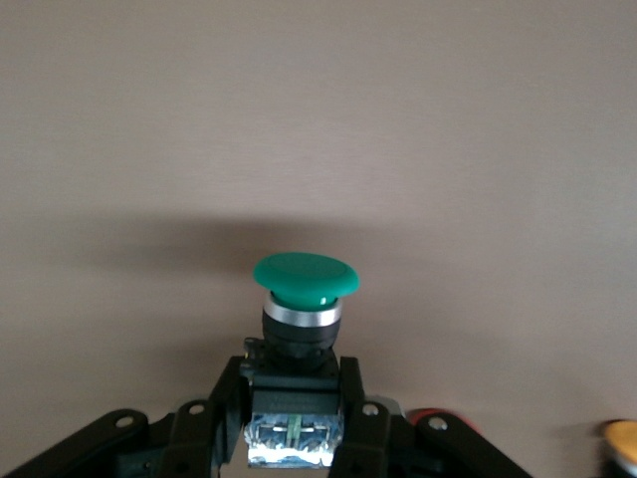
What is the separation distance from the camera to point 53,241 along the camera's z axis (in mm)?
204

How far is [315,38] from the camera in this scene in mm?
207

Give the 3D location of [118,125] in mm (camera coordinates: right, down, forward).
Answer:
(-106, -60, 201)

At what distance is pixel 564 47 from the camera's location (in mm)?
221

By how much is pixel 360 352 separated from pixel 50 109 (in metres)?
0.213

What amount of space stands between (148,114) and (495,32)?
0.645 feet

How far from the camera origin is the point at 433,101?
216mm

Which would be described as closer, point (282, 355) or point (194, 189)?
point (282, 355)

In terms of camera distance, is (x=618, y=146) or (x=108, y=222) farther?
(x=618, y=146)

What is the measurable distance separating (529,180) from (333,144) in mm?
118

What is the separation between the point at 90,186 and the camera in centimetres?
20.3

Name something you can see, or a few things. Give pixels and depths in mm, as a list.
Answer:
- button (305, 288): 132 mm

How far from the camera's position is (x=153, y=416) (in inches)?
8.60

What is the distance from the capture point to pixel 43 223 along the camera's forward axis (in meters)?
0.202

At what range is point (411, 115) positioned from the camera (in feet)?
0.708

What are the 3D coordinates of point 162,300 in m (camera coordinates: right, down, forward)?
(-0.088, 0.033, 0.212)

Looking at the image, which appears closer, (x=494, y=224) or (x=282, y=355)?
(x=282, y=355)

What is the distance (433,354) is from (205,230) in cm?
15.2
